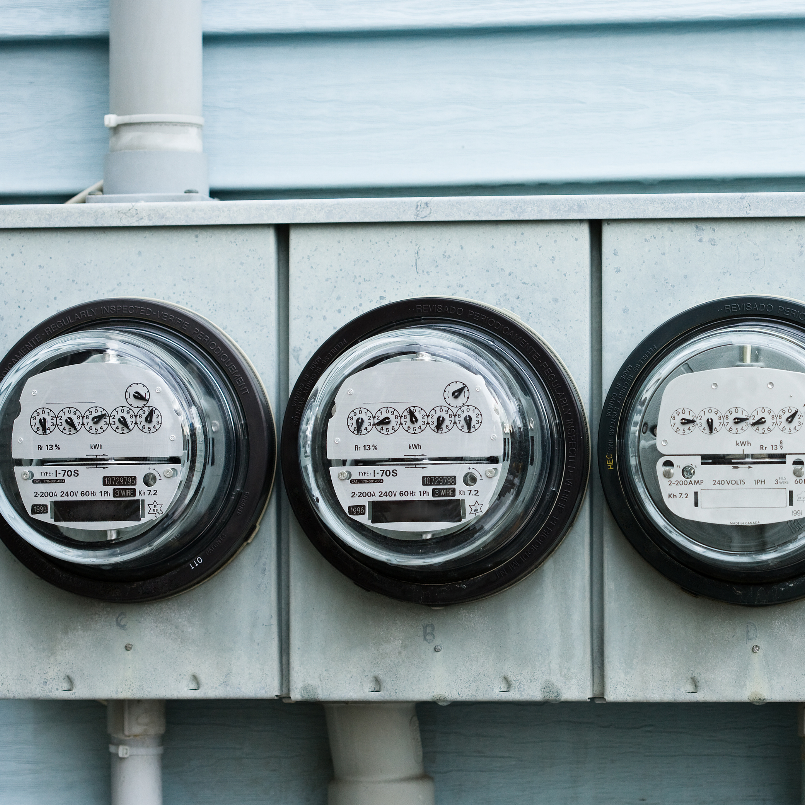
Is the distance from the camera to the pipe clamp at [152, 119] greater than the distance to the glass dome cover at [754, 450]? (yes/no)
yes
What depth would a depth sensor at the camera report for the white conduit pipe at [379, 791] in centimetres? Tell me briefly.
The distance between the lens and the white conduit pipe at [379, 791] is 94.2 cm.
Checking: how far is the metal meter nameplate at [415, 447] from my camera right now in centimetres? Tell me briefly.
The camera sees the metal meter nameplate at [415, 447] at a depth of 83.7 cm.
